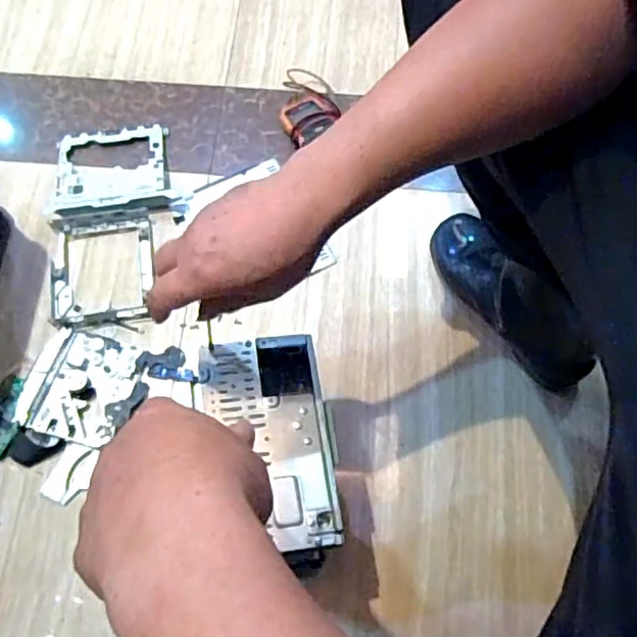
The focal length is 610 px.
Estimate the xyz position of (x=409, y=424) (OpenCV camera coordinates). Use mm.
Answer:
(104, 122, 697)

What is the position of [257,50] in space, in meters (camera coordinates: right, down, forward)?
(-0.091, -0.396, 0.910)

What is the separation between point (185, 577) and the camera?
183mm

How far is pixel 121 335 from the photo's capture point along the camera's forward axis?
0.732 m

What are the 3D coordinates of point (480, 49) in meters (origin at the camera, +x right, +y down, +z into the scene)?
(0.091, -0.152, 0.349)

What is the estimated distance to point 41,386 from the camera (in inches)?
27.37

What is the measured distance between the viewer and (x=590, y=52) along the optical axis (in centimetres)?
34.5

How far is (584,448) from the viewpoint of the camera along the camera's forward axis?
685 millimetres

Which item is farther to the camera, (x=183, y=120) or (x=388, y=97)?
(x=183, y=120)

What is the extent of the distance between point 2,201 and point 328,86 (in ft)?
1.566

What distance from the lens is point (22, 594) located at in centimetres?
63.5

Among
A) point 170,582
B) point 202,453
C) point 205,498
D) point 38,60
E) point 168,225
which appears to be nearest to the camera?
point 170,582

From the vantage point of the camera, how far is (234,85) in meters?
0.892

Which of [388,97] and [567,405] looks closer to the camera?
[388,97]

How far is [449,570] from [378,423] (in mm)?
171

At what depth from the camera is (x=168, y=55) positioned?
91.1 centimetres

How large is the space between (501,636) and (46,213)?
0.722 meters

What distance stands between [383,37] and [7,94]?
1.815 ft

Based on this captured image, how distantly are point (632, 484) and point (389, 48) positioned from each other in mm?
763

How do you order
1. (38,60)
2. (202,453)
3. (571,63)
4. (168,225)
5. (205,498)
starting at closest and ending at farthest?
(205,498) → (202,453) → (571,63) → (168,225) → (38,60)

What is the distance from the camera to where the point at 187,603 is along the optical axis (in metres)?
0.178

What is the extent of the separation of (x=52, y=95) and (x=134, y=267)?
0.312 meters
